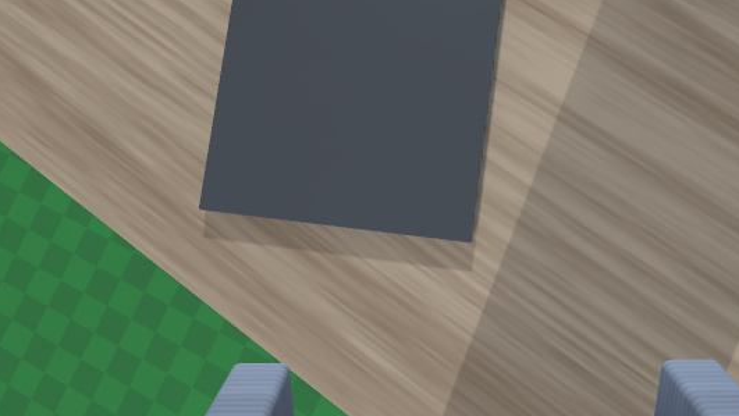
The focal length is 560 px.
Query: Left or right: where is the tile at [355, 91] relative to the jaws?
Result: left
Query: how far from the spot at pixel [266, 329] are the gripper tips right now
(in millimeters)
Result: 118 mm
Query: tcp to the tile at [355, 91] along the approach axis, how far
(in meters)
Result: 0.118 m
